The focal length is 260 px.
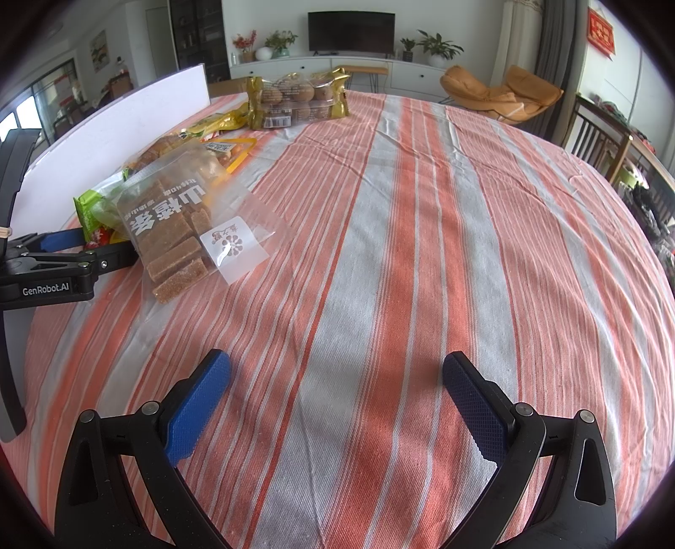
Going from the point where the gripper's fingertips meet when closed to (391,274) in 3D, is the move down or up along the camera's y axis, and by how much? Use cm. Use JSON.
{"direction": "up", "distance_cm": 3.9}

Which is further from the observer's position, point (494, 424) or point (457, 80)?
point (457, 80)

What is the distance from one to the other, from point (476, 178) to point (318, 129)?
0.611 ft

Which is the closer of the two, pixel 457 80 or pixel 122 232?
pixel 122 232

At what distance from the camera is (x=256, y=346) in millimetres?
119

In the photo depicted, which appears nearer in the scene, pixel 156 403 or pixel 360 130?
pixel 156 403

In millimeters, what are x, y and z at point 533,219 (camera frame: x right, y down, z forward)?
(179, -54, 179)

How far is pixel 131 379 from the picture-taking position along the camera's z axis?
10.3 centimetres

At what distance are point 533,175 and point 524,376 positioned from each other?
10.39 inches

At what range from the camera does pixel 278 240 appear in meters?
0.162

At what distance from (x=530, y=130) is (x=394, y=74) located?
139.8cm

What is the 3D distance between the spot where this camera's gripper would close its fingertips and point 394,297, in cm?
4.1

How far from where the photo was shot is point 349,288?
139 mm

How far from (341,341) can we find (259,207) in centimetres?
11.9

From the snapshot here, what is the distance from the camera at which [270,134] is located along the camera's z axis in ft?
0.875

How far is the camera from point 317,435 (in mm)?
95

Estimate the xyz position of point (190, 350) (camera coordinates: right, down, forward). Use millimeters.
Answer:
(-74, 36, 116)

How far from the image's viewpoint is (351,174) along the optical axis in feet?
0.681

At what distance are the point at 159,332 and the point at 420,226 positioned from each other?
0.177 metres

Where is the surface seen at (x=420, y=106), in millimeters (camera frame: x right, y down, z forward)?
(148, -295, 355)

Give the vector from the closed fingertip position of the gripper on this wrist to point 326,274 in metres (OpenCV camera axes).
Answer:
(-0.005, -0.040, 0.015)

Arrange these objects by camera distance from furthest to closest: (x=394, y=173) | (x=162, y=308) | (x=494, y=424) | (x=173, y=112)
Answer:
(x=173, y=112) → (x=394, y=173) → (x=162, y=308) → (x=494, y=424)

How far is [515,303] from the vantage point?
0.130 metres

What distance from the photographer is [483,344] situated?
0.117 m

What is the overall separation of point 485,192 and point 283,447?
24.2 centimetres

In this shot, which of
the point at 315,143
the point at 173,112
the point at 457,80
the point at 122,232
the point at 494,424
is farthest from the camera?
the point at 457,80

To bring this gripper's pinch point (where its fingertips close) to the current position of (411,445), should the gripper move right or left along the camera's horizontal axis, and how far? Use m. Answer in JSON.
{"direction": "right", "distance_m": 0.032}
